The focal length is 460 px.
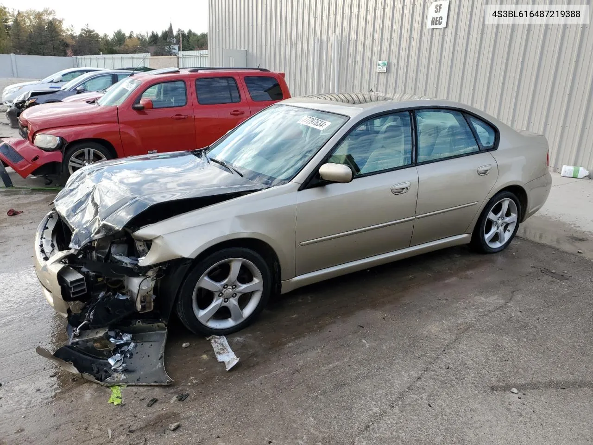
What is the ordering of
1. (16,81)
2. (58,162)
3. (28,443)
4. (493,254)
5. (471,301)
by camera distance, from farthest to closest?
1. (16,81)
2. (58,162)
3. (493,254)
4. (471,301)
5. (28,443)

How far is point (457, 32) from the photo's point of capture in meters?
9.79

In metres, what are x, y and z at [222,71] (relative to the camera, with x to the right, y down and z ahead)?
(-1.29, -2.61, 8.04)

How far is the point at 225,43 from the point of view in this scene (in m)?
18.1

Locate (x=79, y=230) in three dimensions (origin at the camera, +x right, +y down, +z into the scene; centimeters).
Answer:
(-153, 6, 327)

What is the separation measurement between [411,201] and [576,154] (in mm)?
6103

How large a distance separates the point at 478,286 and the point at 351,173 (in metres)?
1.85

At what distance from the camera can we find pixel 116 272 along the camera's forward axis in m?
3.07

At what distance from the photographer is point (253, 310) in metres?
3.60

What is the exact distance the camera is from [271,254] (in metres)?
3.62

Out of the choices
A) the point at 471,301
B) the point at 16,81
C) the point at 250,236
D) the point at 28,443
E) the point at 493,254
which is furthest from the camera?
the point at 16,81

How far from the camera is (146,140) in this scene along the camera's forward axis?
7.42 meters

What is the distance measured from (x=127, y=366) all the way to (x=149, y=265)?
67cm

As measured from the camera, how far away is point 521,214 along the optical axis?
205 inches

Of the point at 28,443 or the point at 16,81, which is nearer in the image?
the point at 28,443

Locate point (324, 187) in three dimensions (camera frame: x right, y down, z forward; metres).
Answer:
(0.23, -0.28, 3.71)

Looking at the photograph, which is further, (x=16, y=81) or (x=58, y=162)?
(x=16, y=81)

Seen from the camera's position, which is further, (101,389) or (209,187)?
(209,187)

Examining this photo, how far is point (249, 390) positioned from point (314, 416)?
467 millimetres

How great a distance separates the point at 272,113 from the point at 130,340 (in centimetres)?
258

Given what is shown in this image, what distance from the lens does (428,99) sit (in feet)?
15.2

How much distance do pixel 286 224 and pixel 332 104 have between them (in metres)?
1.41

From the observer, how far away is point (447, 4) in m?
9.86
